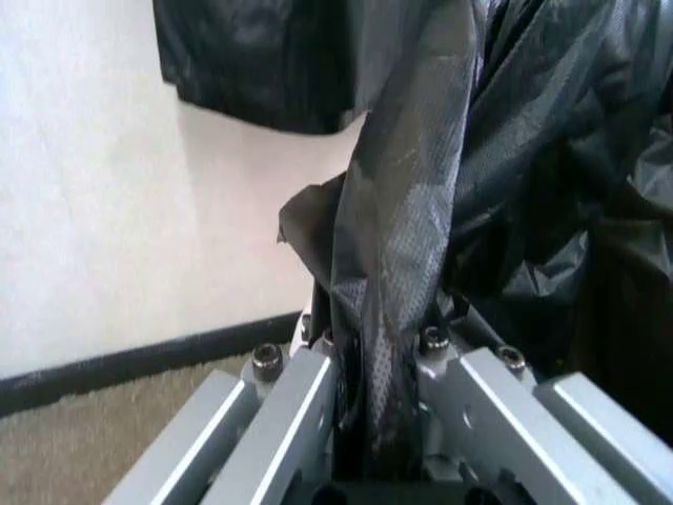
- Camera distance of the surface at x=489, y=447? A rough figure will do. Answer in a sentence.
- The camera is 7 cm from the surface at x=489, y=447.
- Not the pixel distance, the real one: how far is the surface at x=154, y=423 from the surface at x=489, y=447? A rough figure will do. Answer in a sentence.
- I'd say 50 cm.
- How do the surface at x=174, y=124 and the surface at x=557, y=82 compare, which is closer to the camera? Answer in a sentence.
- The nearer one is the surface at x=557, y=82.
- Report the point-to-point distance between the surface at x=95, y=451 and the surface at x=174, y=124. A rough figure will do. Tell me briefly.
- Estimated: 34 cm.
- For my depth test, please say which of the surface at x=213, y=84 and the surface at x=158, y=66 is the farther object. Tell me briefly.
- the surface at x=158, y=66
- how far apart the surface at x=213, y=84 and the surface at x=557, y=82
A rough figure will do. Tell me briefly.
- ~20 cm
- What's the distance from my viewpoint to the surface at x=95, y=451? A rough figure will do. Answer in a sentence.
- It's roughly 43 cm from the lens.
